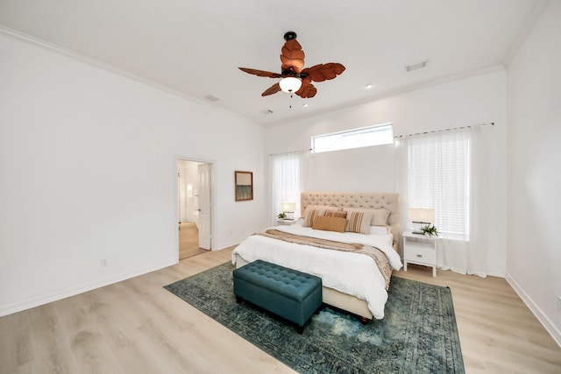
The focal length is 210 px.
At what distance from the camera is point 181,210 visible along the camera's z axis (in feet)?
29.4

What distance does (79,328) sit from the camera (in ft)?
7.38

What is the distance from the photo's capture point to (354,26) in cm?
244

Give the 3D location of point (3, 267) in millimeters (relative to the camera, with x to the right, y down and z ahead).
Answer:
(-3290, 959, 2463)

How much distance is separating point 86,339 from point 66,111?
2.91 m

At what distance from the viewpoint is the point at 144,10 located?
2.21 metres

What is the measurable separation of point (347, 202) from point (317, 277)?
2.44 meters

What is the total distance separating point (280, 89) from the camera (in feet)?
8.83

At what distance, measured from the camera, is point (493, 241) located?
3365 mm

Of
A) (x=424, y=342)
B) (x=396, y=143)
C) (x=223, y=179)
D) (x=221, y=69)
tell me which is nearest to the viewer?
(x=424, y=342)

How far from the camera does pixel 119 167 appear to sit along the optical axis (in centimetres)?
338

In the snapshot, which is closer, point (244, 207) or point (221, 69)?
point (221, 69)

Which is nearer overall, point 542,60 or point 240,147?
point 542,60

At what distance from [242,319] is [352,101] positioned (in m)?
4.47

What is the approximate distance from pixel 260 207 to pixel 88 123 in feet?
13.5

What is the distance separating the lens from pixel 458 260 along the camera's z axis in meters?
3.56

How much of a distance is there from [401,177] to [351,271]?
2550 millimetres

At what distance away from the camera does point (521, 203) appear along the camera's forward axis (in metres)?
2.78

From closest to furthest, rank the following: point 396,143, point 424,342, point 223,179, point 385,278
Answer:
1. point 424,342
2. point 385,278
3. point 396,143
4. point 223,179

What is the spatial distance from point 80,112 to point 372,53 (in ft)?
14.1

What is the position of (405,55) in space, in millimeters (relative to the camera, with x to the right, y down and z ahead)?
(1802, -1896, 2986)

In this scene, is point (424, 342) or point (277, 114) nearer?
point (424, 342)

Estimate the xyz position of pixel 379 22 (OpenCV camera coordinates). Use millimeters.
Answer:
(1135, -1897, 2383)
